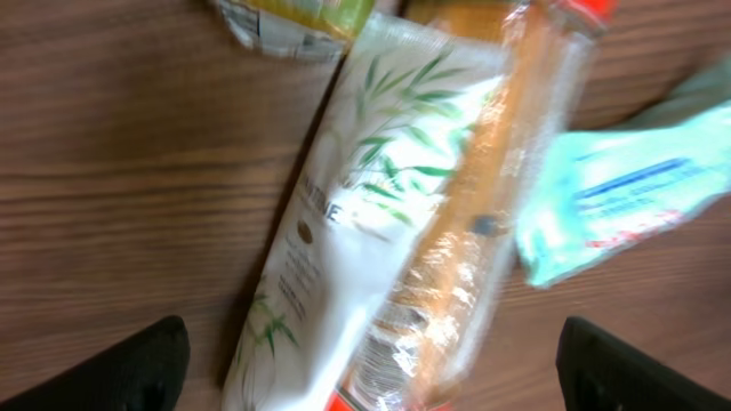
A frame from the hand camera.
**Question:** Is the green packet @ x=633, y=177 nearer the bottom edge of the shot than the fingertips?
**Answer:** no

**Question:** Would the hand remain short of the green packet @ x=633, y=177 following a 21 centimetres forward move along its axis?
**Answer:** no

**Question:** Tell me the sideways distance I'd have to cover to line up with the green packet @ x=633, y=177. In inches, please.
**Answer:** 4.9 inches right

